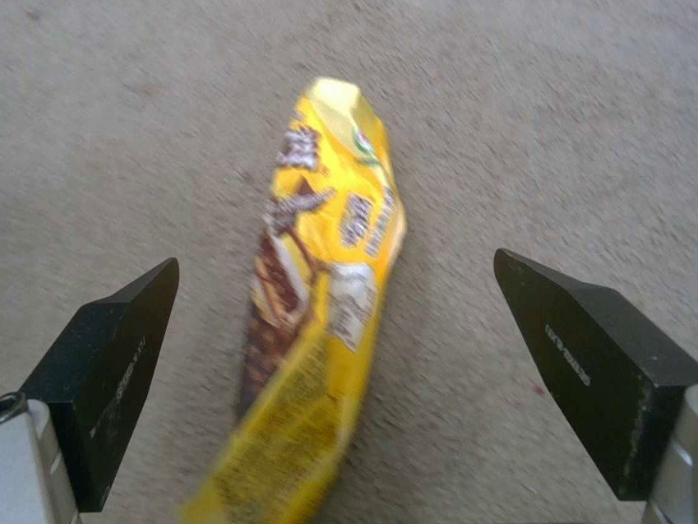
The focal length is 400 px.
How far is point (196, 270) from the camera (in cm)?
21.5
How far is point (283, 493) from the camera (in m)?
0.148
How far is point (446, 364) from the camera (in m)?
0.180
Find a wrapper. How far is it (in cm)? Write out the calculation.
Pixel: (320, 294)
Opposite edges: (249, 301), (376, 335)
Size in pixels = sqrt((376 - 249)**2 + (335 - 301)**2) = 131 px
Actual size ~ 6.1 cm
Depth = focal length * actual size / size in pixels = 400 * 6.1 / 131 = 18.6 cm
